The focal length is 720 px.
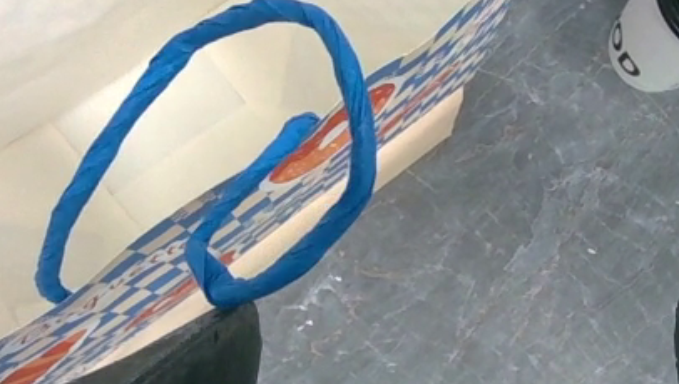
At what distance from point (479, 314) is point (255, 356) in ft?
1.05

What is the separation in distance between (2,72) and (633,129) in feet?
1.20

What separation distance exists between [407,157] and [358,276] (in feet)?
0.26

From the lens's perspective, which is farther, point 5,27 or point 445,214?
point 445,214

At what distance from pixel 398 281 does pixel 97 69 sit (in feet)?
0.68

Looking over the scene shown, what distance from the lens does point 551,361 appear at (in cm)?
44.3

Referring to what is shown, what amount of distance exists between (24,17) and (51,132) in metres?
0.14

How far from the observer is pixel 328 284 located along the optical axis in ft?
1.47

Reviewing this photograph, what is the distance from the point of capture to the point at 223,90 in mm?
465

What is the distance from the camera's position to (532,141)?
467 mm

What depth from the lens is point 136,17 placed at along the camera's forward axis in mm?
397

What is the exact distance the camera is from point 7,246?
1.472 feet

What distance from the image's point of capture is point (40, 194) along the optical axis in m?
0.45

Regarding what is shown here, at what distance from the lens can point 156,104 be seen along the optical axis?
0.46 m

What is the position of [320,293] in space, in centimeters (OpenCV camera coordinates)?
(-1.0, 6.2, 44.7)

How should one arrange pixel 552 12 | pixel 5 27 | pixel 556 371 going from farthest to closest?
pixel 552 12, pixel 556 371, pixel 5 27

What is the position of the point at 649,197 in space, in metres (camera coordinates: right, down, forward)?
(0.210, 0.003, 0.462)

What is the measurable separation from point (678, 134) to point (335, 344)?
0.892 feet

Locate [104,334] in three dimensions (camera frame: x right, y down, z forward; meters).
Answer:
(-0.076, 0.048, 0.256)

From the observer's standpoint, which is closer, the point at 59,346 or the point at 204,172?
the point at 59,346

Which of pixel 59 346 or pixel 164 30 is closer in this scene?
pixel 59 346

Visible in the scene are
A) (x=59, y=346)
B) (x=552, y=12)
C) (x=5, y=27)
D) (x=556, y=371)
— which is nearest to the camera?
(x=59, y=346)

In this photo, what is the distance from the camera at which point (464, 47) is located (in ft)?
0.86
